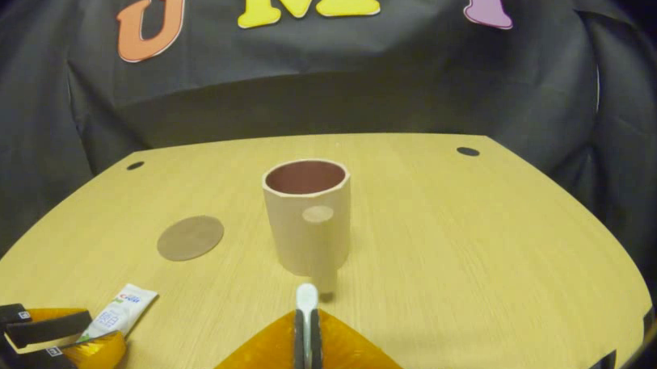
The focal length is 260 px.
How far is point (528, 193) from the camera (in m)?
0.32
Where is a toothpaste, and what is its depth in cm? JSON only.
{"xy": [120, 315], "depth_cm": 16.8}
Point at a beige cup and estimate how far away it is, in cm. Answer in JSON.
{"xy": [306, 186], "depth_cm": 26.4}
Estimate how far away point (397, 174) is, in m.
0.41
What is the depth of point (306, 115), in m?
0.62
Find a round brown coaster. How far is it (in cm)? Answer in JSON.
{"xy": [191, 236], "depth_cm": 31.1}
